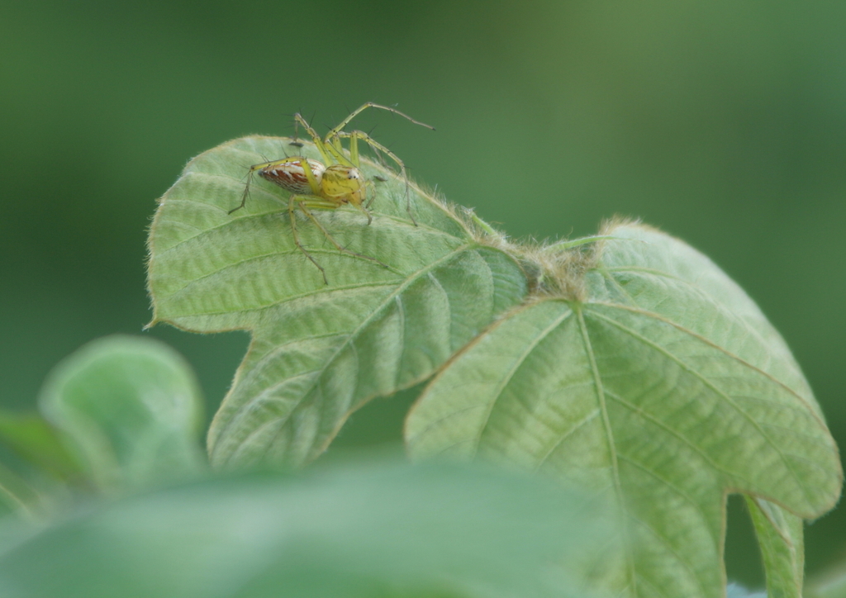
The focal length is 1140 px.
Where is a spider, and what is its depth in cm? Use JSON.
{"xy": [328, 177], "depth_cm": 9.9}
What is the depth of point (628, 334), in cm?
8.3
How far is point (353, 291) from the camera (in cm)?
8.7
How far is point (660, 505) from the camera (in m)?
0.081
